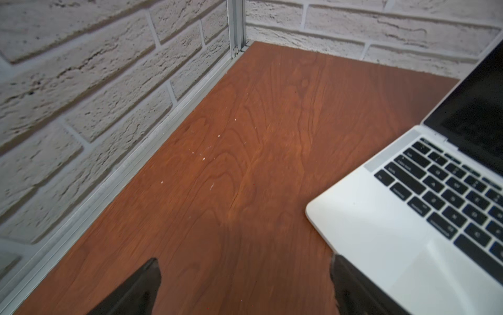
**how far left or right do the fingers have to go to be in line with the laptop seen at <394, 226>
Tell me briefly.**
Best guess: 14.2 cm to the right.

**From this vantage point, how far off is the laptop seen at <394, 226>? Answer in a sentence.**
I'd estimate 17.0 cm.

